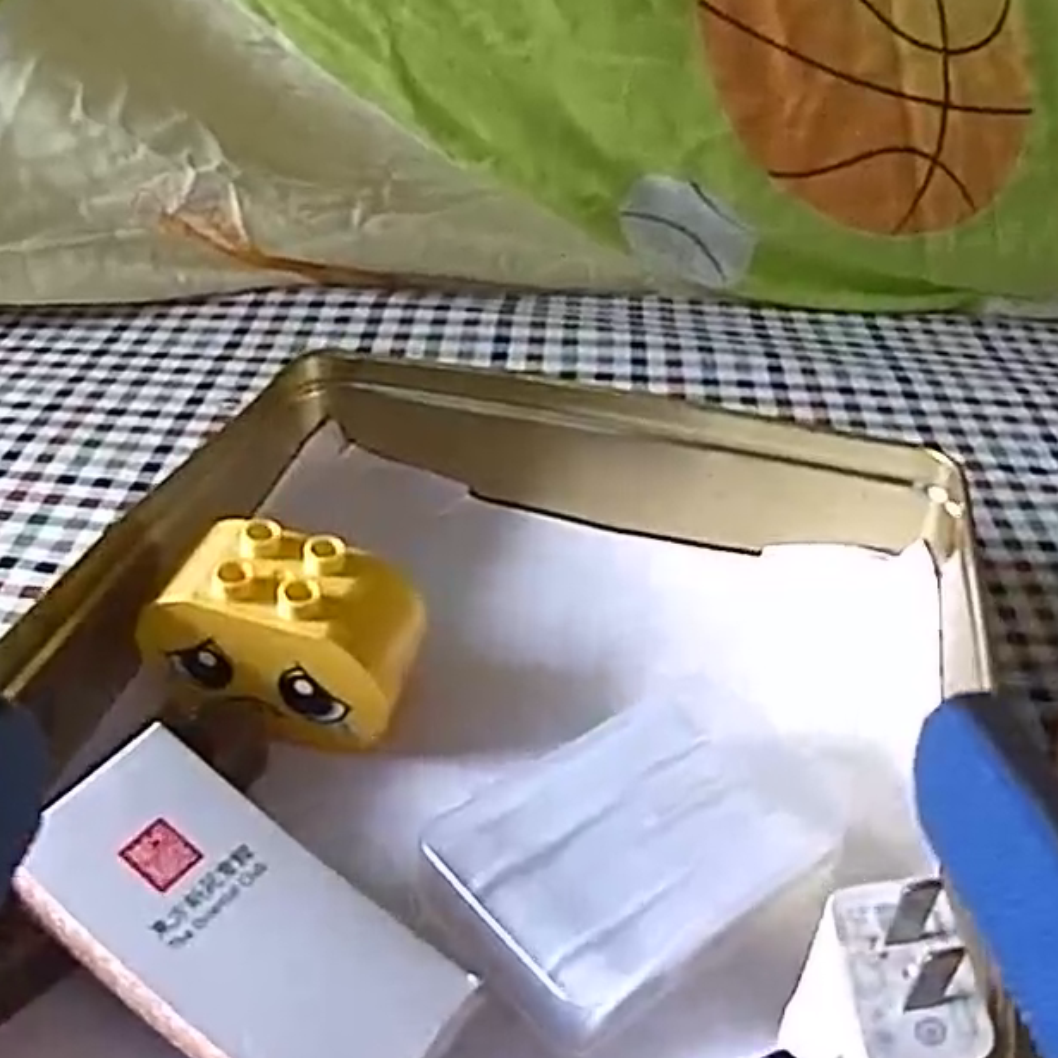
Looking from the gold tin box seen at <955, 604> in the image, is the white card box seen at <241, 931> up or down?
(a) up (b) down
b
I need the white charger plug at the yellow toy brick seen at <279, 633>. Do I move it left or right in the picture?
(a) right (b) left
b
Should the gold tin box seen at <955, 604> go down or up in the frame in order to reach the white charger plug?
(a) down (b) up
a
Which horizontal direction in the frame leads the white card box seen at <241, 931> to the white charger plug?
(a) right (b) left
a
To be placed on the yellow toy brick seen at <279, 633>, does the white card box seen at <241, 931> have to go down or up in the frame?
(a) up (b) down
a
The gripper's maximum opening is 2 centimeters. Is the yellow toy brick seen at <279, 633> too wide to go between the fingers?
(a) No (b) Yes
b
